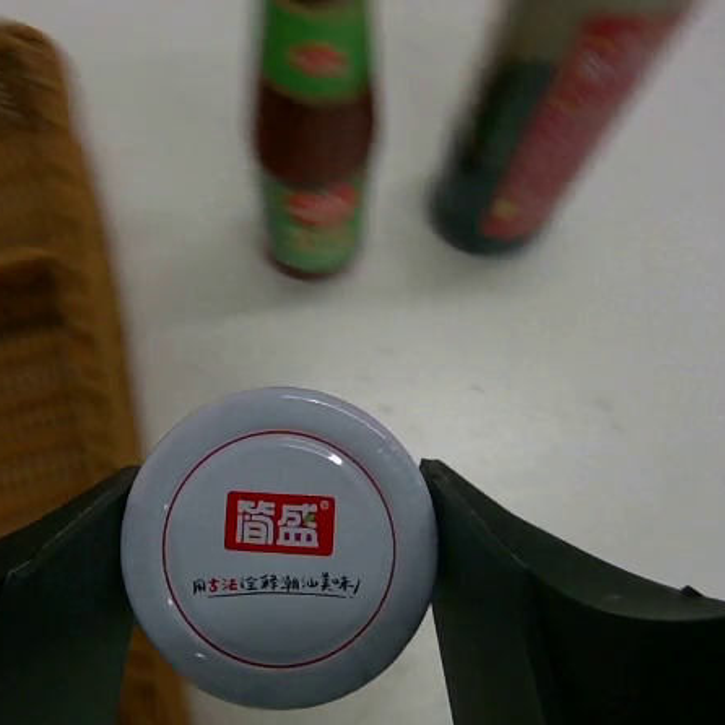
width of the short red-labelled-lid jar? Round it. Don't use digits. Six centimetres.
